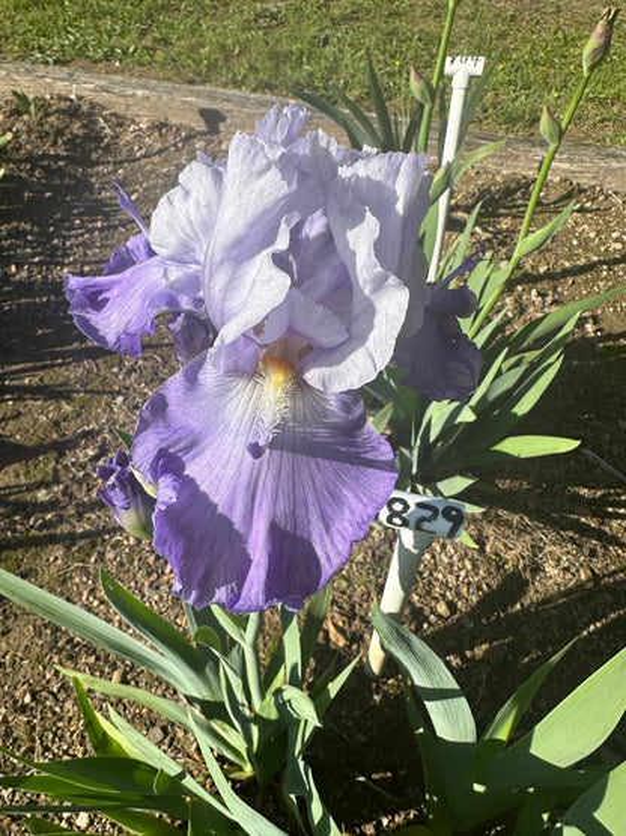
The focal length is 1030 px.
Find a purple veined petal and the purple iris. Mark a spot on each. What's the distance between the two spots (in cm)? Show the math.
Purple veined petal: pixel (256, 491), depth ~ 34.7 cm
Purple iris: pixel (271, 357), depth ~ 36.6 cm
Offset across the image ~ 4.6 cm
Depth offset = 36.6 - 34.7 = 1.9 cm
Total distance = sqrt(offset across the image**2 + depth offset**2) = sqrt(4.6**2 + 1.9**2) = 5.0 cm
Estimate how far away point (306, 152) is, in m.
0.331
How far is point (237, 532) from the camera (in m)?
0.342
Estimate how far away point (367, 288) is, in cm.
32.8
